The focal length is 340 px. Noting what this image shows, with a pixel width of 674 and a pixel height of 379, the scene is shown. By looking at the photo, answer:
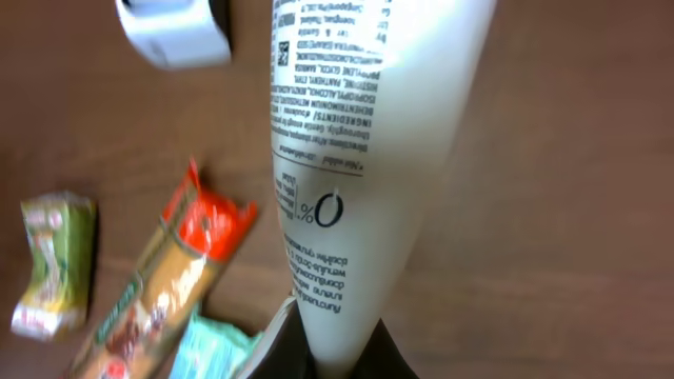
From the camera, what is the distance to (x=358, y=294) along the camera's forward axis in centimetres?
6.2

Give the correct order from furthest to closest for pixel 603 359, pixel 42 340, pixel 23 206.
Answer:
pixel 42 340 > pixel 23 206 > pixel 603 359

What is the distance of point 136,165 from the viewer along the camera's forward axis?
0.372 metres

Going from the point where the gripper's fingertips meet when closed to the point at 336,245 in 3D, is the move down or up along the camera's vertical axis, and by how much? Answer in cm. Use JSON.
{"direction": "up", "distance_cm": 2.5}

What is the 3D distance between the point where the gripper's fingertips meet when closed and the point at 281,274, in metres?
0.256

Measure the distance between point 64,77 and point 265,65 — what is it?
0.801 ft

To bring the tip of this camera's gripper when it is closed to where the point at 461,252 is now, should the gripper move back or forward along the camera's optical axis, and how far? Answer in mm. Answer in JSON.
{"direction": "forward", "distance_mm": 223}

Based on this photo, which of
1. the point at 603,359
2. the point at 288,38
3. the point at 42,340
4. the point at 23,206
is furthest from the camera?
the point at 42,340

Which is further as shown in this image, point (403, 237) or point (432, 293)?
point (432, 293)

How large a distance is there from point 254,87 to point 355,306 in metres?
0.334

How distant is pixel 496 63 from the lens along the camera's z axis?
32.5 centimetres

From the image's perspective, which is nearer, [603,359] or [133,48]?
[603,359]

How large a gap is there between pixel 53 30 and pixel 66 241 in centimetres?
25.7

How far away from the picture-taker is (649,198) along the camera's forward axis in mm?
299

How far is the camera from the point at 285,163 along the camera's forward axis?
62 mm

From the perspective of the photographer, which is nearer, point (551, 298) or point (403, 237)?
point (403, 237)

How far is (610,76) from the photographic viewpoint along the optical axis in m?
0.310

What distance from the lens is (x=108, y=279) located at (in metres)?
0.366

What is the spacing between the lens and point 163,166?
0.367 meters

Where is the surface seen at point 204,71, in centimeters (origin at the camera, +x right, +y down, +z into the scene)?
(-14.0, -12.7, 36.8)

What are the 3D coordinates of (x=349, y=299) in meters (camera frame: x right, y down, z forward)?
(0.003, 0.020, 0.062)

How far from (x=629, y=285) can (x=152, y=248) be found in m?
0.437

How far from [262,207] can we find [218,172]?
0.202 feet

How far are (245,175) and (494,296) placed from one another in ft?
0.873

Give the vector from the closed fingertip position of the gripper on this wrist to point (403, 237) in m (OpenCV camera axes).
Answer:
(0.013, -0.026, -0.033)

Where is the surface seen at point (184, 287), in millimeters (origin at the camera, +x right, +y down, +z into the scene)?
(-138, 93, 315)

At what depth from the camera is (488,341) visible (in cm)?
30.9
